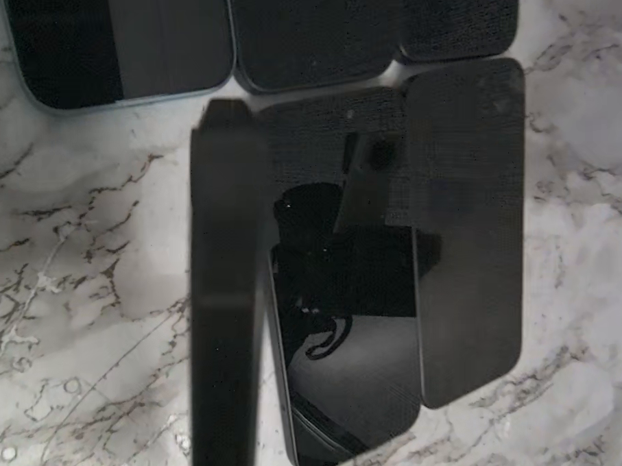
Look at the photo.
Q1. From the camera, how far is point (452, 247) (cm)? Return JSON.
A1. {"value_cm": 23.4}

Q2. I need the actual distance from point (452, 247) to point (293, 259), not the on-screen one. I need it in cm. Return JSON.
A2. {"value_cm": 8.6}

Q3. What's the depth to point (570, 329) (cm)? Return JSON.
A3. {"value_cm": 30.9}

